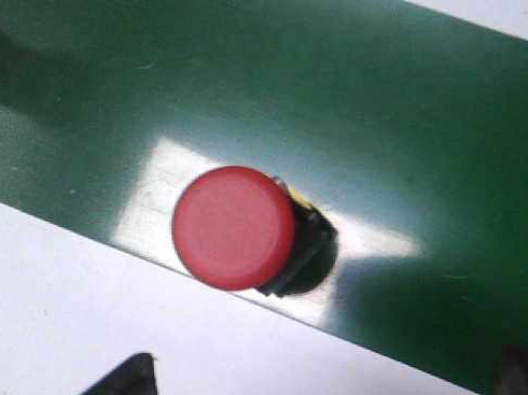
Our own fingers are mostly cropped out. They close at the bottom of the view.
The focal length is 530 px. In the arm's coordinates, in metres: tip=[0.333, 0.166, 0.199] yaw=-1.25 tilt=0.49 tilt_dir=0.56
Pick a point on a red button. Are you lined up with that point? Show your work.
Red button: pixel (233, 223)
Where the gripper would land: (371, 349)
Gap right in the picture ≈ -0.029 m
Gap up in the picture ≈ 0.041 m
Picture right, in the arm's axes = (cos(yaw), sin(yaw)) = (cos(-1.25), sin(-1.25)) = (0.315, -0.949)
Picture up, in the arm's axes = (-sin(yaw), cos(yaw)) = (0.949, 0.315)
Move = gap right · picture right + gap up · picture up = -0.029 · (0.315, -0.949) + 0.041 · (0.949, 0.315) = (0.030, 0.040) m
Target = tip + move = (0.333, 0.166) + (0.030, 0.040) = (0.363, 0.206) m
Distance to move = √(0.030² + 0.040²) = 0.050 m
Lined up (within 0.02 m)? 0.050 ≥ 0.02, so no
